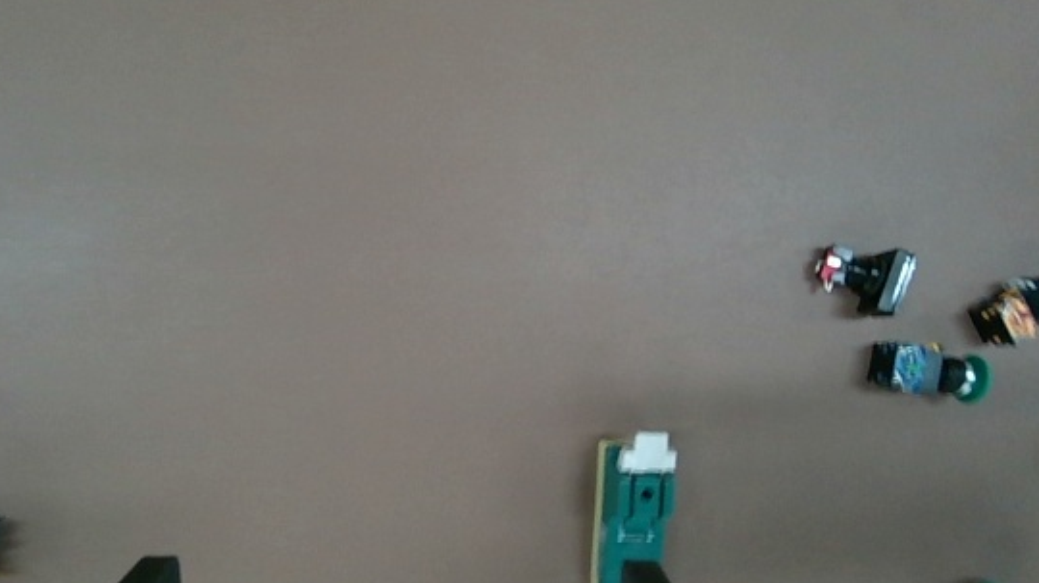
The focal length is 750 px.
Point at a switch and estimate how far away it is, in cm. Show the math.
Location: (635, 518)
Endpoints: (594, 517), (669, 522)
Apparent size = sqrt((669 - 594)^2 + (522 - 517)^2) = 75 px
True size ≈ 5.3 cm
Distance from the camera = focal length * true size / apparent size = 750 * 5.3 / 75 = 53.0 cm
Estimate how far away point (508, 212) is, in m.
0.560
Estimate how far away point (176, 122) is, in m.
0.531
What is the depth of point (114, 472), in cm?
52.9
